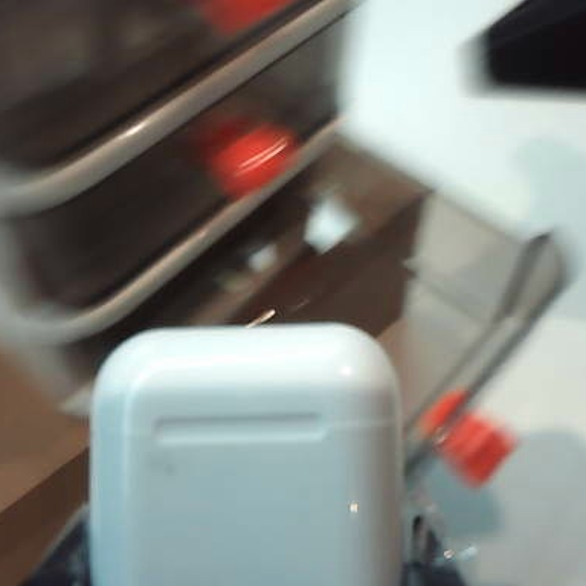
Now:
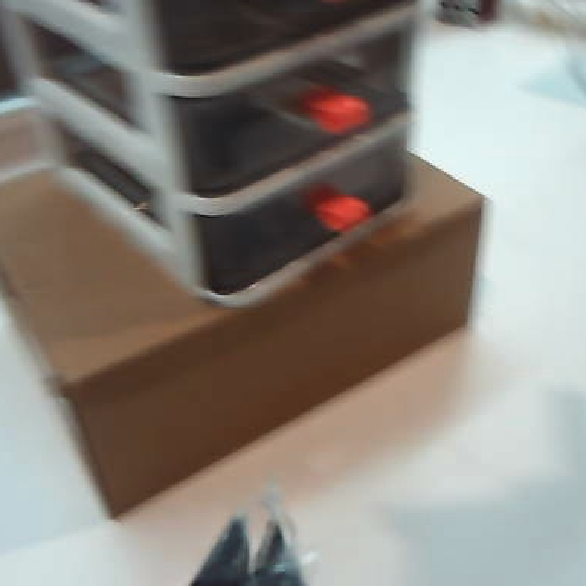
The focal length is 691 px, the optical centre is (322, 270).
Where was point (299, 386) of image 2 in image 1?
hidden
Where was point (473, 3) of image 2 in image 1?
out of view
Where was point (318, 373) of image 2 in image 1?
hidden
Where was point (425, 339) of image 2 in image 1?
hidden
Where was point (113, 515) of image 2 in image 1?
out of view
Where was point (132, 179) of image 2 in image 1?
out of view
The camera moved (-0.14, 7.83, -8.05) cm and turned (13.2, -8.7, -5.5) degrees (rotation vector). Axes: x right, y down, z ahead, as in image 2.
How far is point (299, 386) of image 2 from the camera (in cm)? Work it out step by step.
In image 1: hidden, so can't triangulate
Depth ≈ 36.1 cm
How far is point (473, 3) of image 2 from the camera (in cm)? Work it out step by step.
In image 1: out of view, so can't triangulate
Depth ≈ 82.9 cm
